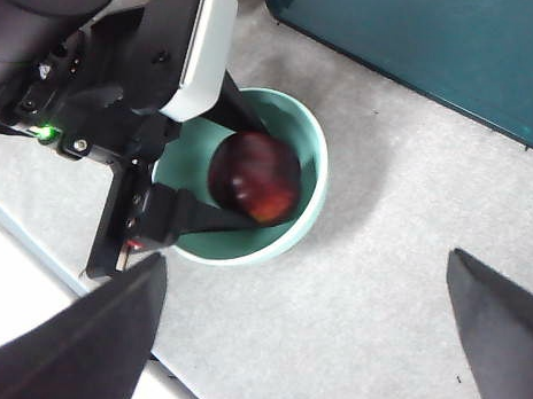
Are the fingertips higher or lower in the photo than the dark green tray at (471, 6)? lower
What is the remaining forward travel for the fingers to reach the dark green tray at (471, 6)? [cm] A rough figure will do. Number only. 29
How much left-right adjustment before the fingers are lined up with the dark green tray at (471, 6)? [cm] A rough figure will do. right 12
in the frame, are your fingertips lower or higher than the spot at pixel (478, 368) higher
